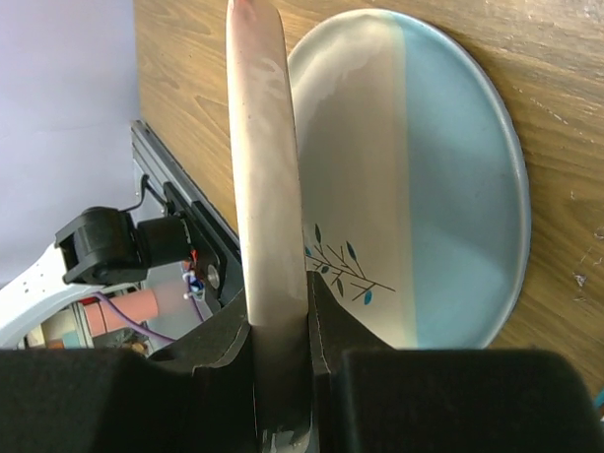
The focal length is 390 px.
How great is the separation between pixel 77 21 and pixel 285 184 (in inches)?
25.03

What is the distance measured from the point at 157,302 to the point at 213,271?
431 mm

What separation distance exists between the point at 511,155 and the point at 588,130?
2.5 cm

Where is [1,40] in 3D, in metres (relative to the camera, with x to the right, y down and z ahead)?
(-0.410, -0.253, 0.524)

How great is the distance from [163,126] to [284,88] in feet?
1.65

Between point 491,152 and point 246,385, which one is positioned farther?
point 491,152

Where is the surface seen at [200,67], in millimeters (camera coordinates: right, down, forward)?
(-105, -164, 398)

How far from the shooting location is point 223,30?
1.116ft

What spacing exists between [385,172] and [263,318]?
145 mm

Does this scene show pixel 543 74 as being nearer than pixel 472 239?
Yes

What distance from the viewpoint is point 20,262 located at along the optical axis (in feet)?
2.30

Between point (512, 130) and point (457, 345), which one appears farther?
point (457, 345)

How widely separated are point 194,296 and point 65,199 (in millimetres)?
330

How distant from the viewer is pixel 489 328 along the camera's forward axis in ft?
0.56

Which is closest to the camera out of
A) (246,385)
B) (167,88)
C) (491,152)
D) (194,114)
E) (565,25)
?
(246,385)

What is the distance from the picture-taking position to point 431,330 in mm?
202

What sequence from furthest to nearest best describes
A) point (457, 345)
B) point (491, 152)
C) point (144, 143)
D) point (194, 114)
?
point (144, 143) → point (194, 114) → point (457, 345) → point (491, 152)

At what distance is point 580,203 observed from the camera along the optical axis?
13.9 centimetres

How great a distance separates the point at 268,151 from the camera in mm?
91

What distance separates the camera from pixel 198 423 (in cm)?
5.5

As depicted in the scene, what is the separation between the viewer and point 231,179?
1.270 feet

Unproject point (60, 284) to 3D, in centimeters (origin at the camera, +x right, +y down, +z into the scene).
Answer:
(-27.5, 6.6, 43.7)

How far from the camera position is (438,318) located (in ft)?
0.65
